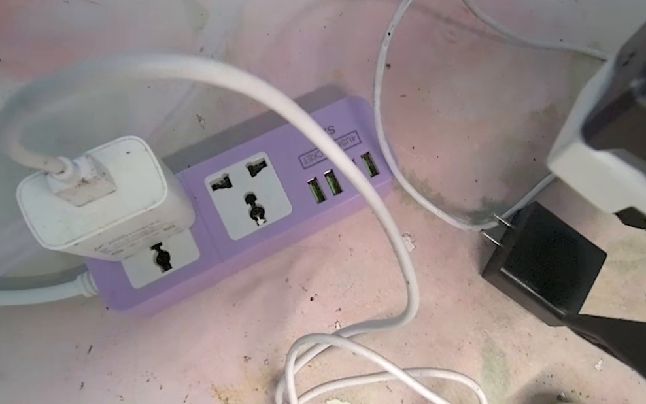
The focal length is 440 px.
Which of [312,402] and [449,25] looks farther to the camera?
[449,25]

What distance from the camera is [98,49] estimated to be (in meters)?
0.270

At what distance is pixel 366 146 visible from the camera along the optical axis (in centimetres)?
23.6

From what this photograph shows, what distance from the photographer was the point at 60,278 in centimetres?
24.1

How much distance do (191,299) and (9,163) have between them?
0.374 feet

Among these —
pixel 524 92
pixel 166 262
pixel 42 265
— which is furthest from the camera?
pixel 524 92

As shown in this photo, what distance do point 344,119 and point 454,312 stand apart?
0.118m

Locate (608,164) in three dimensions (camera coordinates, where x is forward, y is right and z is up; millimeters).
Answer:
(110, 76, 9)

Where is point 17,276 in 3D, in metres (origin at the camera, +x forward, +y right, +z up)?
(0.240, -0.152, -0.037)

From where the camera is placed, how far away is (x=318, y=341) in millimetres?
215

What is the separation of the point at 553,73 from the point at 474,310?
0.155 m

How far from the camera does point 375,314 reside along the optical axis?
24.1cm

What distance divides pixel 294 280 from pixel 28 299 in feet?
0.427

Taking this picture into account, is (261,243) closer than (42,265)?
Yes

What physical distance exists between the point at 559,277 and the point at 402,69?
0.484ft

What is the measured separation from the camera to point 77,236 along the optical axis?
6.43 inches

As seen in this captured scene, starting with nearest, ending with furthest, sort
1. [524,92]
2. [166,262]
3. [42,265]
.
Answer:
1. [166,262]
2. [42,265]
3. [524,92]

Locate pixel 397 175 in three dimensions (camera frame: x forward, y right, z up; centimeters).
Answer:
(23.7, 4.1, 1.2)

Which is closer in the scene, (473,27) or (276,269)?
(276,269)

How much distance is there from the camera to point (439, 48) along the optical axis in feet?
0.919

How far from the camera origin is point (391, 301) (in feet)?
0.795

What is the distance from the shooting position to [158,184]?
6.57 inches

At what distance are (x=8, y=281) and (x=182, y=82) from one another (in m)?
0.131
